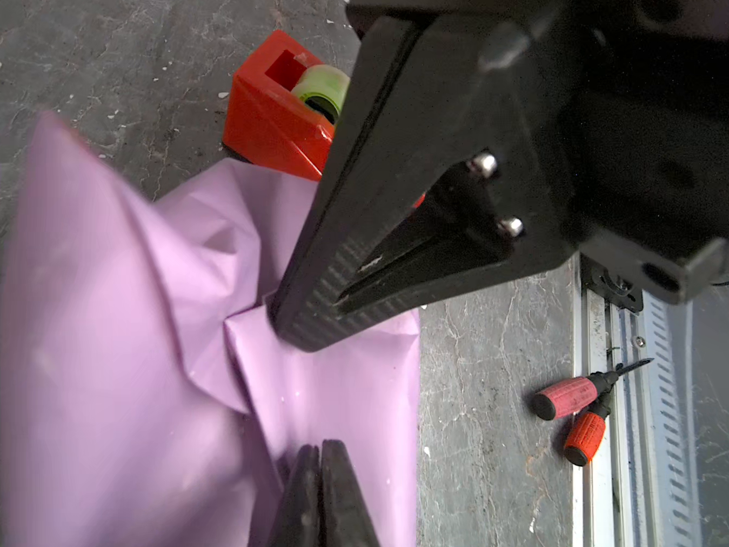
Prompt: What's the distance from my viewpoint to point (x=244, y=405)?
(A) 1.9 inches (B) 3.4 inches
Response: B

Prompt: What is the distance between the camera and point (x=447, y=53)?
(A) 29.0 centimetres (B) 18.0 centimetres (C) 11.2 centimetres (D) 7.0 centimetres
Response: D

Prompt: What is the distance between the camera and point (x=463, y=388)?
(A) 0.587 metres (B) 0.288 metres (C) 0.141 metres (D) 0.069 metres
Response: B

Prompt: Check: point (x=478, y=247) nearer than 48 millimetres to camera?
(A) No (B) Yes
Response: A

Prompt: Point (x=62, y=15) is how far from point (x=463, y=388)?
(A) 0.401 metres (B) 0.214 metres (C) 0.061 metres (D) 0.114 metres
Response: A

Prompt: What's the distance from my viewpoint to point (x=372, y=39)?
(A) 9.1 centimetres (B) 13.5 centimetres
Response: A

